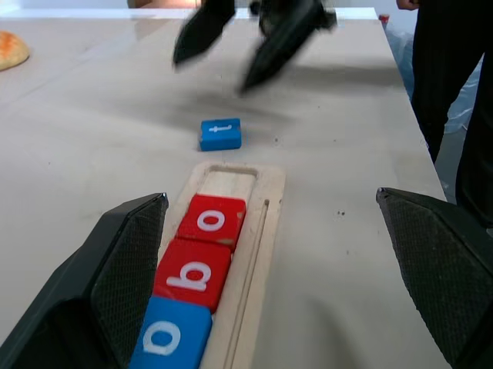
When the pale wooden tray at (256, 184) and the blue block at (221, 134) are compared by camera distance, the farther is the blue block.
